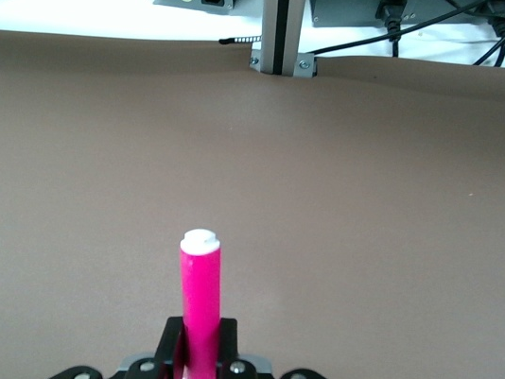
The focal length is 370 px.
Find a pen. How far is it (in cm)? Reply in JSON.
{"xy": [201, 301], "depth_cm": 13.6}
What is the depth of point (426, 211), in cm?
35.0
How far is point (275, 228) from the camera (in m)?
0.35
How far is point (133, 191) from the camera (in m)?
0.38
